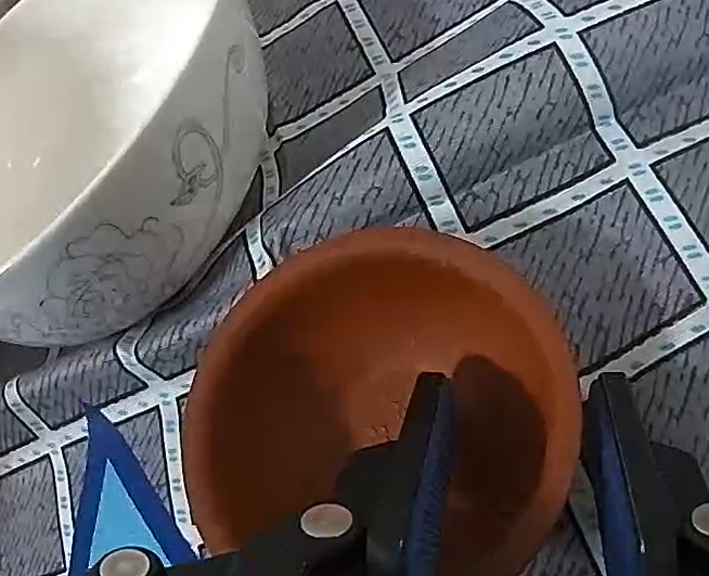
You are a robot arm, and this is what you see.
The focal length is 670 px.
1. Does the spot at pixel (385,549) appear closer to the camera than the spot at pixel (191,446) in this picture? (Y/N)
Y
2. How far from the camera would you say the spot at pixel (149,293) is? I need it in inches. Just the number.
6.0
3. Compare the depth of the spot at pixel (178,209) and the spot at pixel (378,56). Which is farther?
spot at pixel (378,56)
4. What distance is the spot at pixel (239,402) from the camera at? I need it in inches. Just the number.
5.1
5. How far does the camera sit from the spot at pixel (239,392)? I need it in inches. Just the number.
5.1
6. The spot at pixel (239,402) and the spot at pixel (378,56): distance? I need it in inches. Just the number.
4.3
